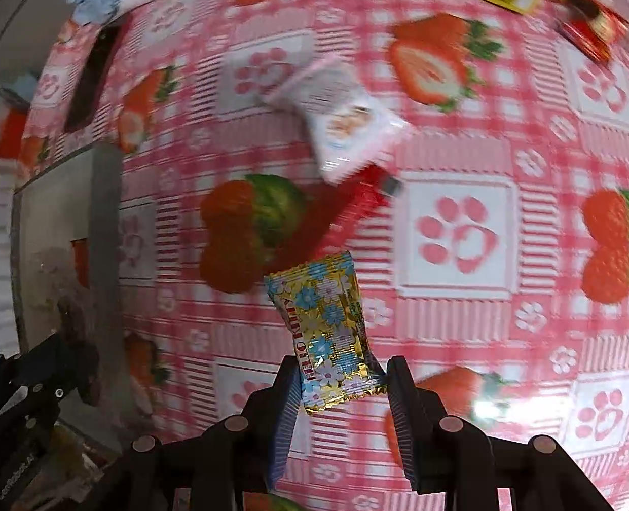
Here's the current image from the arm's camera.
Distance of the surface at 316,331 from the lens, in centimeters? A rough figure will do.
About 11 centimeters.
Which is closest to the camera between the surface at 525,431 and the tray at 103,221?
The surface at 525,431.
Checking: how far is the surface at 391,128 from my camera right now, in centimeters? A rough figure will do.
About 20 centimeters.
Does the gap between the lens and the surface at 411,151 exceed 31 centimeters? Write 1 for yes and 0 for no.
0
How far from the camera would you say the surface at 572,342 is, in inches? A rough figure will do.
About 7 inches.
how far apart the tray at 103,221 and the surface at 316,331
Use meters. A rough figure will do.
About 0.29 meters.
